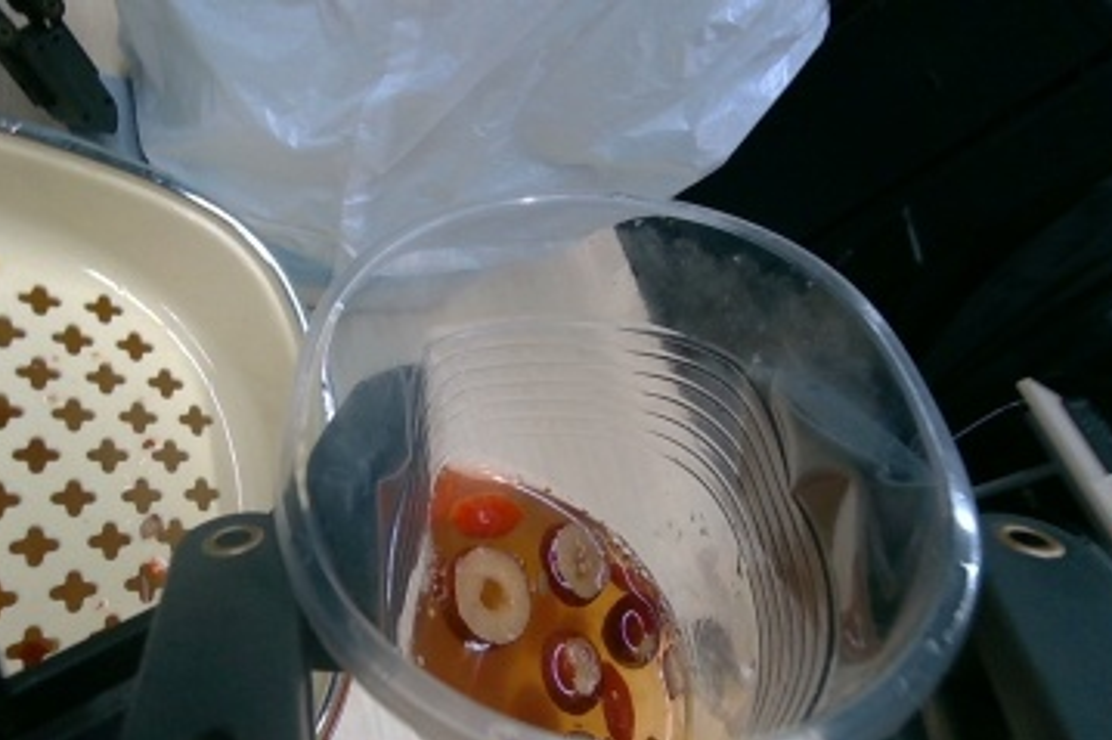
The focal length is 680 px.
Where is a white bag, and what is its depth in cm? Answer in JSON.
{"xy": [345, 116], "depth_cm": 21.7}
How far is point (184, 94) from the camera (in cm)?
23.2
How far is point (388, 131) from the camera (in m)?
0.219
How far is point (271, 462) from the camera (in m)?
0.157
